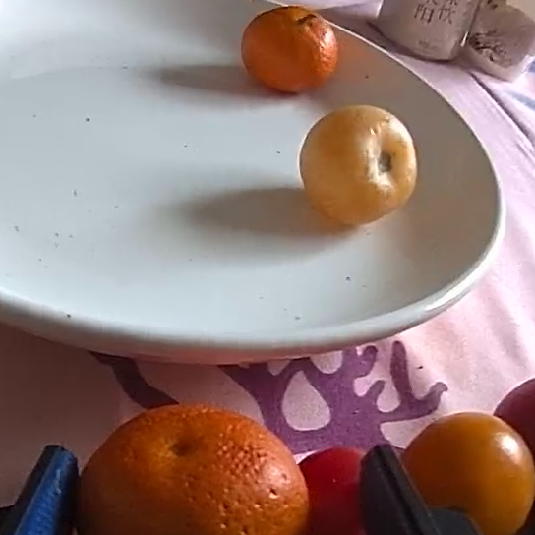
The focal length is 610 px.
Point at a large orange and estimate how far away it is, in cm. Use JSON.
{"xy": [189, 499], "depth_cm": 10.2}
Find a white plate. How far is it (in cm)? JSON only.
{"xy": [69, 152], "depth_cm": 21.3}
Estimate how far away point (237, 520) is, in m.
0.102
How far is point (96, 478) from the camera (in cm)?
10.8
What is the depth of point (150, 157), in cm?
22.2
